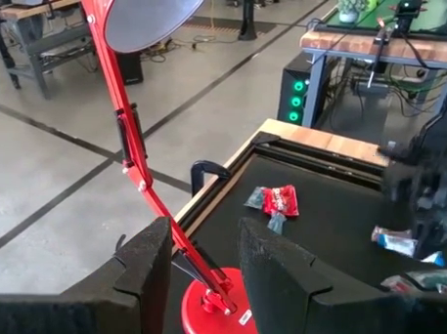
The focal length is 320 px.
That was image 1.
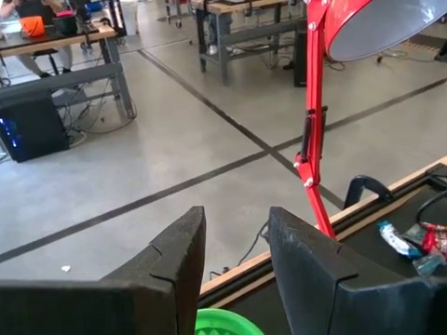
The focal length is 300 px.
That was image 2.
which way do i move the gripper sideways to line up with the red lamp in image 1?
left
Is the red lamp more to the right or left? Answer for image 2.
right
